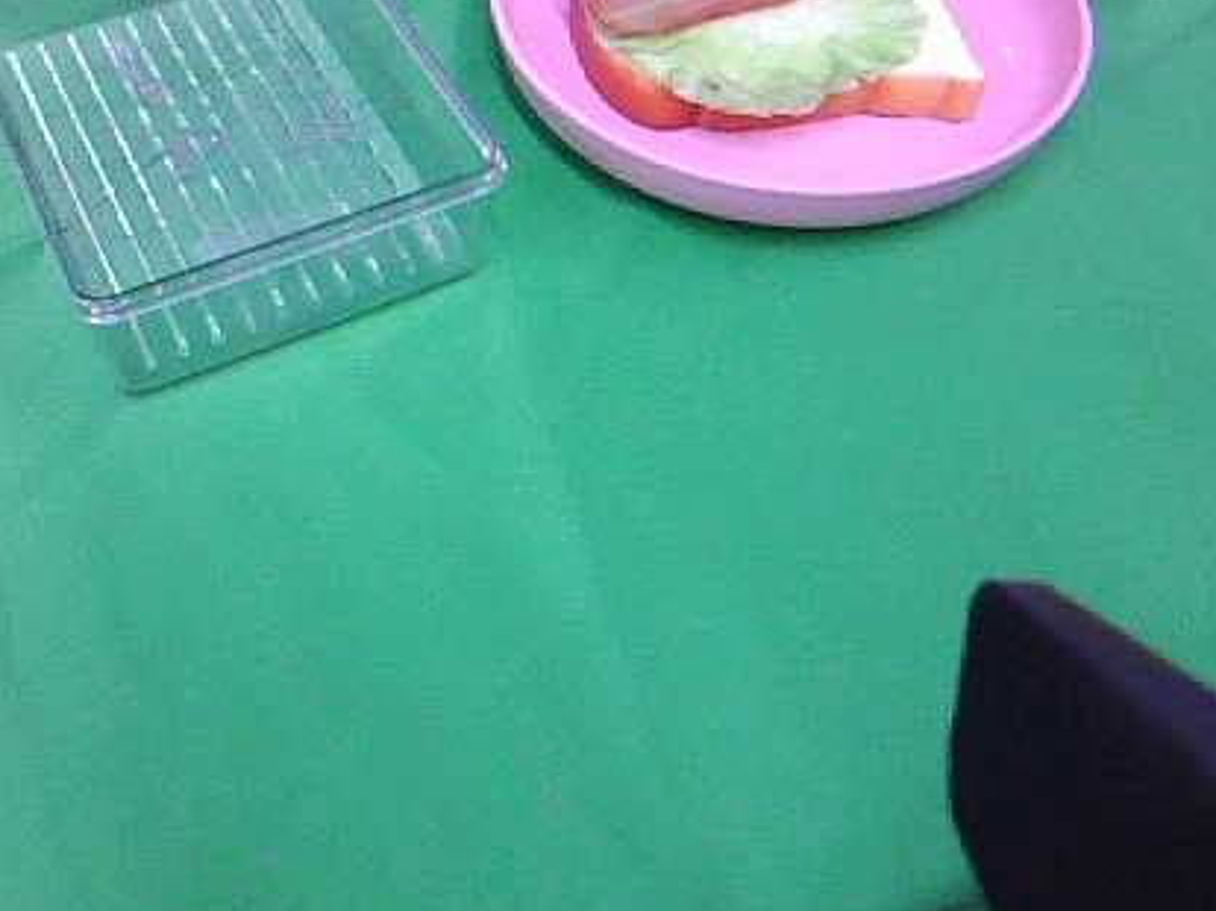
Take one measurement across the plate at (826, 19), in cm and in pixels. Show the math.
Actual size ≈ 20.8 cm
Opposite edges: (494, 19), (1091, 19)
Size in the image = 1091 - 494 = 597 px
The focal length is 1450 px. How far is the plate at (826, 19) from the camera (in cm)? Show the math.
Distance = focal length * actual size / size in the image = 1450 * 20.8 / 597 = 50.5 cm
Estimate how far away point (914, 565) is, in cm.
40.7
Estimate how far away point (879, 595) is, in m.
0.401
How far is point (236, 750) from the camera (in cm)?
37.0
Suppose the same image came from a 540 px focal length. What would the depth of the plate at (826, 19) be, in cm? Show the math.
Distance = focal length * actual size / size in the image = 540 * 20.8 / 597 = 18.8 cm
